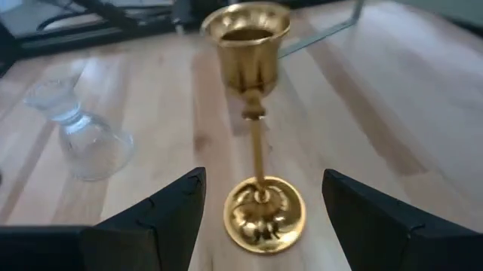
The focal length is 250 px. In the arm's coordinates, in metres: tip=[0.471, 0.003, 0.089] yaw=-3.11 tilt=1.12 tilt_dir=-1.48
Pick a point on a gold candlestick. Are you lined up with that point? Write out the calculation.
Gold candlestick: pixel (249, 75)
Going straight down, the gripper lands at: (273, 252)
Gap right in the picture ≈ -0.002 m
Gap up in the picture ≈ 0.016 m
Picture right, in the arm's axes = (cos(yaw), sin(yaw)) = (cos(-3.11), sin(-3.11)) = (-1.000, -0.032)
Picture up, in the arm's axes = (-sin(yaw), cos(yaw)) = (0.032, -1.000)
Move = gap right · picture right + gap up · picture up = -0.002 · (-1.000, -0.032) + 0.016 · (0.032, -1.000) = (0.003, -0.016) m
Goal = tip + move = (0.471, 0.003) + (0.003, -0.016) = (0.474, -0.013) m
Length of the move = √(0.003² + (-0.016)²) = 0.016 m
Lined up (within 0.02 m)? 0.016 < 0.02, so yes
